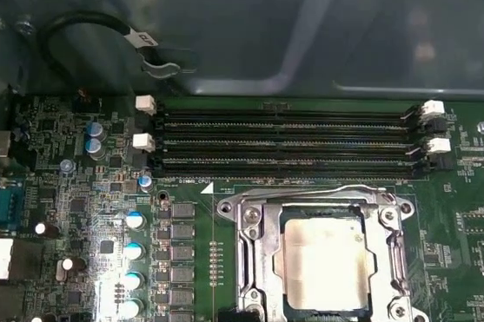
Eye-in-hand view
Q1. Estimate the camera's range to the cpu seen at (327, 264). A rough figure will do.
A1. It's roughly 17 cm from the lens.

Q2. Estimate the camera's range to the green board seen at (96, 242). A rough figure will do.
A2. It's roughly 17 cm from the lens.

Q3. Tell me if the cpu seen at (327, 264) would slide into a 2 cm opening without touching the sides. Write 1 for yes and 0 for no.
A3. 0

